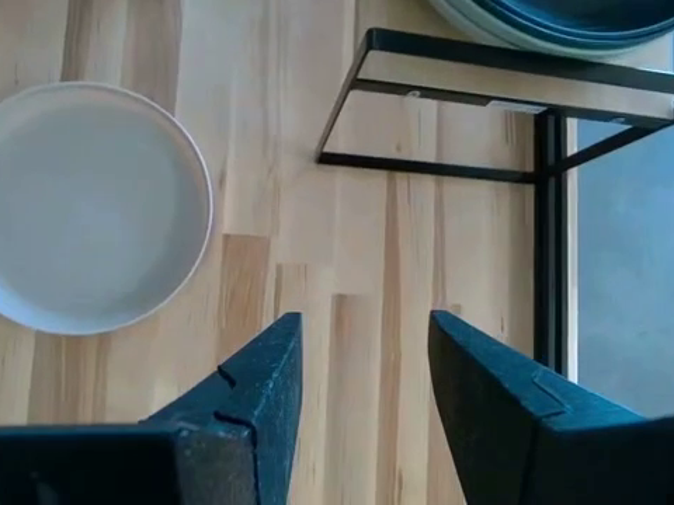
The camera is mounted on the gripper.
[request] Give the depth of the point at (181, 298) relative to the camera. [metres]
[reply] Close to 0.353 metres.
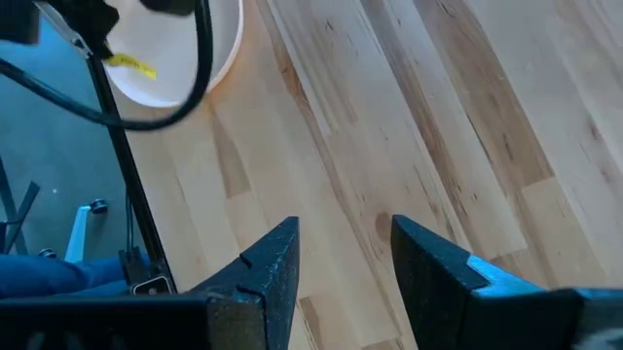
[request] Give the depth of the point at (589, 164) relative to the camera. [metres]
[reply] Close to 0.264 metres.
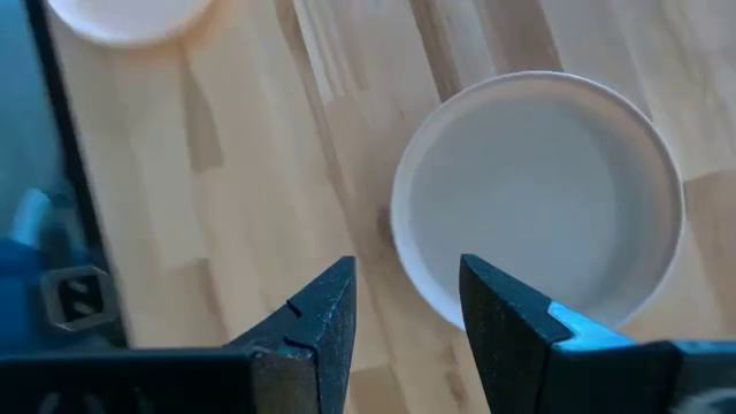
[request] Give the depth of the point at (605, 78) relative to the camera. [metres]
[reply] Close to 0.260 metres.
